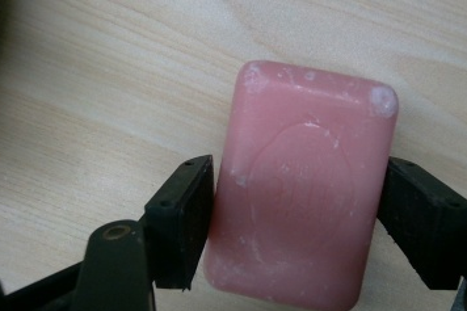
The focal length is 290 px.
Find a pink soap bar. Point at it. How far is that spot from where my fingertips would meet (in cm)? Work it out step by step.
Where the fingertips would meet: pixel (293, 173), depth ≈ 11.2 cm
Pink soap bar: pixel (312, 121), depth ≈ 7.6 cm
Forward = object depth − fingertip depth = 7.6 − 11.2 = -3.6 cm
Right of the fingertips ≈ 0.2 cm
Down from the fingertips ≈ -1.6 cm
Distance = √(forward² + right² + down²) = √((-3.6)² + 0.2² + (-1.6)²) = 3.9 cm
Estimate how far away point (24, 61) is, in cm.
11.9
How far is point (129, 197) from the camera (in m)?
0.120
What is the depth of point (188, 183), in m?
0.077
